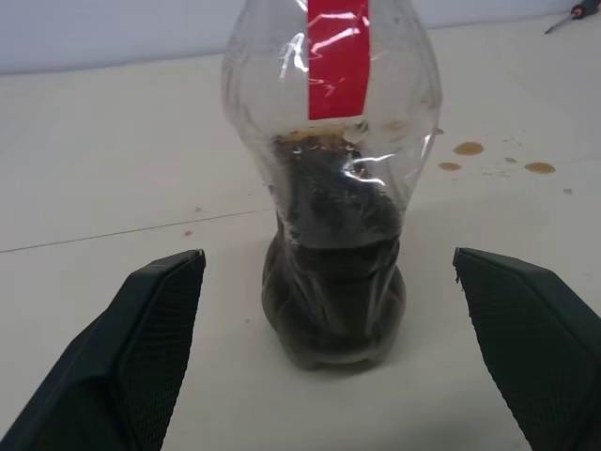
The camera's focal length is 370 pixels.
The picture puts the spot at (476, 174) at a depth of two hundred forty-six millimetres.
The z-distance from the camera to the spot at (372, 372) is one hundred thirty-eight millimetres.
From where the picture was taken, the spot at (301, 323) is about one hundred twenty-nine millimetres away.
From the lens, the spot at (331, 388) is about one hundred thirty-seven millimetres away.
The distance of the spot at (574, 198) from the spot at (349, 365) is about one hundred seventy-eight millimetres.
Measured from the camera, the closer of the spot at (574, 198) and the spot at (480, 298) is the spot at (480, 298).
